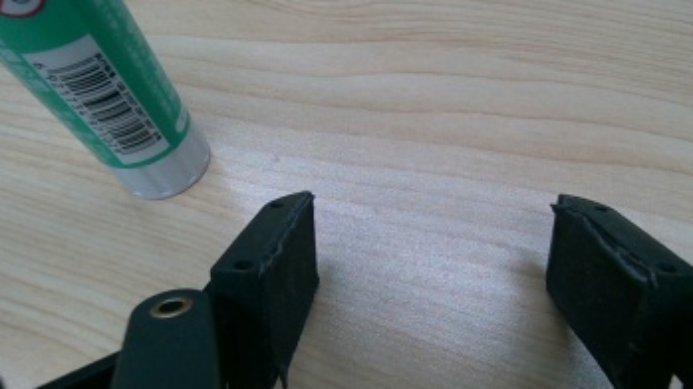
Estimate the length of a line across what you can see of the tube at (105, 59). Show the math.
Physical size: about 2.6 cm
Edge pixels: (53, 113), (138, 27)
Size in pixels = sqrt((138 - 53)^2 + (113 - 27)^2) = 121 px
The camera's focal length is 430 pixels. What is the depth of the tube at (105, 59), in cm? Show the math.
Distance = focal length * physical size / size in pixels = 430 * 2.6 / 121 = 9.2 cm
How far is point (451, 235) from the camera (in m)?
0.114
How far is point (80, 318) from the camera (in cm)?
10.2
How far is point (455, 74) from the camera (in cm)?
14.3
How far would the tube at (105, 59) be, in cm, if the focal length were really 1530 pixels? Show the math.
Distance = focal length * physical size / size in pixels = 1530 * 2.6 / 121 = 32.9 cm
